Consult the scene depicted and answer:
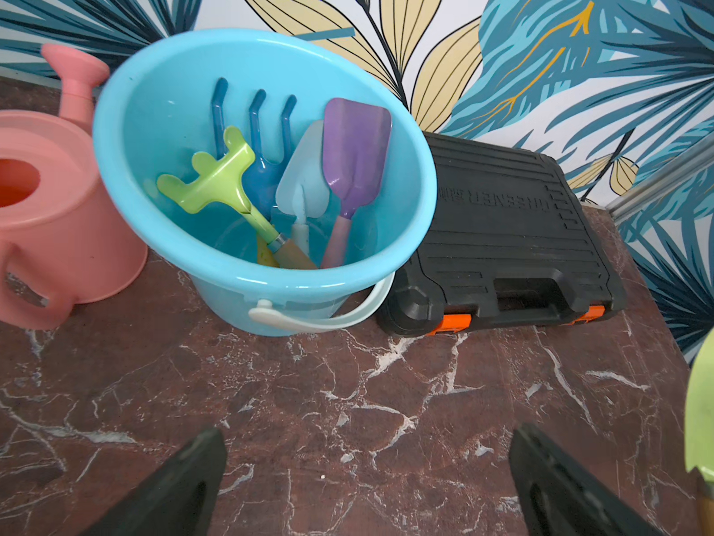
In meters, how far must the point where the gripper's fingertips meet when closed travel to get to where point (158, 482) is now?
0.055

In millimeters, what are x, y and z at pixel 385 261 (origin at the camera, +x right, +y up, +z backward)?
(18, 4, -182)

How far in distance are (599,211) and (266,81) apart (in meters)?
0.712

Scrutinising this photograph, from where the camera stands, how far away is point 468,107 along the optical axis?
0.467 m

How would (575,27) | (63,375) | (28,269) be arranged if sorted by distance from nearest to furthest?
(28,269) < (63,375) < (575,27)

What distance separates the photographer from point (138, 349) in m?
0.283

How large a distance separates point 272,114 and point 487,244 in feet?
0.910

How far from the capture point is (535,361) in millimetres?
408

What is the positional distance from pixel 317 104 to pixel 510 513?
43.7cm

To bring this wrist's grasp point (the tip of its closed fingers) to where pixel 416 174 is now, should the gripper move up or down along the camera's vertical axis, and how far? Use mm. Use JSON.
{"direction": "up", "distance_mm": 119}

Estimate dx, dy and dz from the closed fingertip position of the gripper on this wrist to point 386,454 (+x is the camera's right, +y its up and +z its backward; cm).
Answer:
(2.6, -12.6, -20.8)

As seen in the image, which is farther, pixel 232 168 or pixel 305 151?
pixel 305 151

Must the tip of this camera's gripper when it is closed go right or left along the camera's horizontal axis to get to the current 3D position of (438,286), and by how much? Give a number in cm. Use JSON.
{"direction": "right", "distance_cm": 8.3}

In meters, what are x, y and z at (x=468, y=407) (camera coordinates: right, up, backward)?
(0.132, -0.154, -0.350)

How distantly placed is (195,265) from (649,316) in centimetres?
72.2

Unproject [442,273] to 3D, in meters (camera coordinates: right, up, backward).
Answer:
(0.094, -0.005, -0.328)

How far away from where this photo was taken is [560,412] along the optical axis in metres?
0.383

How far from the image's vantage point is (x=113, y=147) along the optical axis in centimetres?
16.0

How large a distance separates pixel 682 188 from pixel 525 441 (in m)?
0.807

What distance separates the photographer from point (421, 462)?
0.309 m

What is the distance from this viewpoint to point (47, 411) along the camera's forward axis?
9.73 inches

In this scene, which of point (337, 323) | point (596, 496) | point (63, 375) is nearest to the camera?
point (596, 496)

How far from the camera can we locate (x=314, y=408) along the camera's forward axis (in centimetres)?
30.3

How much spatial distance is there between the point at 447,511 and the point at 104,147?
38.6 centimetres

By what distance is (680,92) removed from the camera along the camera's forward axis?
0.460m

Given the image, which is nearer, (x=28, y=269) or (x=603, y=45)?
(x=28, y=269)

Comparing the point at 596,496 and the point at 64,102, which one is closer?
the point at 596,496
